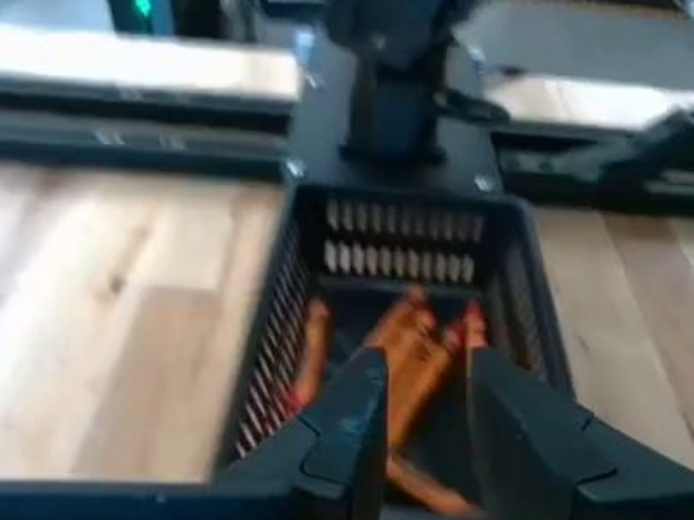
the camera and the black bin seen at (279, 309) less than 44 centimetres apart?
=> Yes.
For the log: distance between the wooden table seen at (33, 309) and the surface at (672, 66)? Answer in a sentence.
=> A string stretched from the wooden table seen at (33, 309) to the surface at (672, 66) would measure 301.2 centimetres.
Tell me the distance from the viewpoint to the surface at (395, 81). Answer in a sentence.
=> The surface at (395, 81) appears at a camera distance of 29.6 centimetres.
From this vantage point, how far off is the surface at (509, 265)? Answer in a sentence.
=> The surface at (509, 265) sits 25.2 centimetres from the camera.
